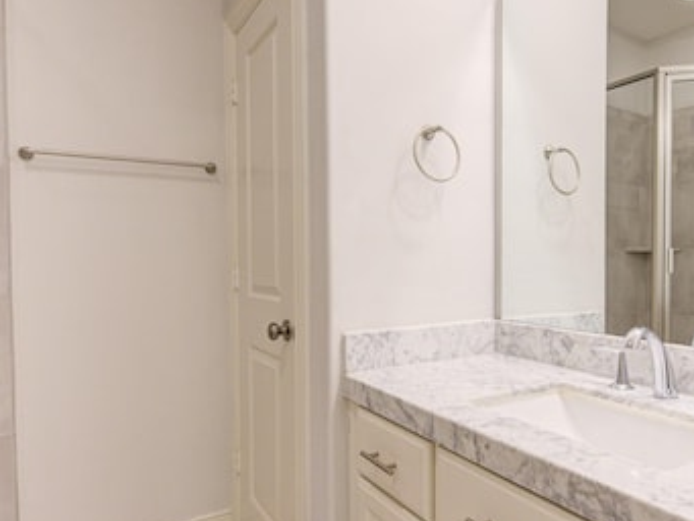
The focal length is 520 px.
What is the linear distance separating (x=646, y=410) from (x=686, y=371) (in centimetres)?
17

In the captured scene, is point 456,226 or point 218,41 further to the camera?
point 218,41

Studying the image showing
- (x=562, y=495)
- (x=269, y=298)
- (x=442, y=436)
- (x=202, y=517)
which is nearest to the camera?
(x=562, y=495)

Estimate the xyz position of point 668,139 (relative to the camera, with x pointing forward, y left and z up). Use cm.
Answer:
(117, -76, 28)

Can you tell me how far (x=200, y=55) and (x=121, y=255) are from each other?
2.74 ft

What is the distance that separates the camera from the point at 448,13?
4.87 feet

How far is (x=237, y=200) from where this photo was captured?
2054 millimetres

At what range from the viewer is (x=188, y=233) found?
2.09 m

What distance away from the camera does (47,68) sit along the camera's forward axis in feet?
6.17

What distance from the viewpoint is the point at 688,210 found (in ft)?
3.69

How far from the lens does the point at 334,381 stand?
4.34 feet

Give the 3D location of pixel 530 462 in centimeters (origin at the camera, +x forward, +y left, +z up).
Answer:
(75, -28, -30)

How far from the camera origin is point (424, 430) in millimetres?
997

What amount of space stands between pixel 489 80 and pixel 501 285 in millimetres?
630

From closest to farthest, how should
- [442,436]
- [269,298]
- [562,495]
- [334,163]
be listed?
[562,495]
[442,436]
[334,163]
[269,298]

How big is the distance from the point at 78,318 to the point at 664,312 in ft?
6.11

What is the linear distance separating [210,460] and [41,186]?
1.20m

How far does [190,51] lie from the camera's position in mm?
2092

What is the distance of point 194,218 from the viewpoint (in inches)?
82.4

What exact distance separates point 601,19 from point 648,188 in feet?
1.54

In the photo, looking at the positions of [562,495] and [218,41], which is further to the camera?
[218,41]

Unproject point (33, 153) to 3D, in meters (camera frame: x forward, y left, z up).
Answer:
(1.84, 1.04, 0.36)

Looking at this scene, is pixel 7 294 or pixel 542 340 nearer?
pixel 542 340
